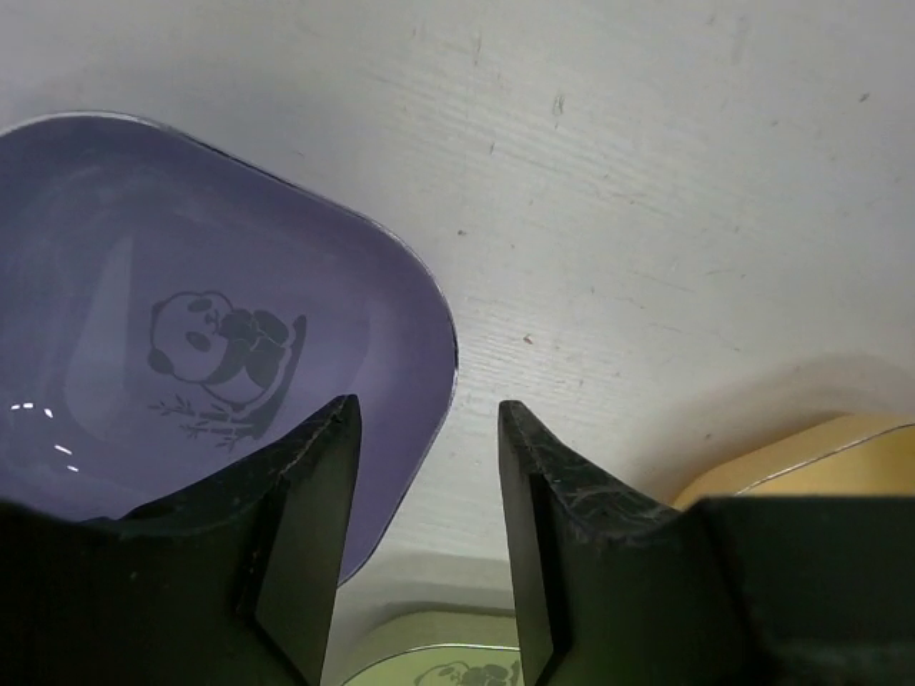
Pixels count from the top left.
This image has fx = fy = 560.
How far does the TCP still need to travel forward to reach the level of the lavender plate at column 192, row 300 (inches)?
1.9 in
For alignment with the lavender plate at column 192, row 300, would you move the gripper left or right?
Left
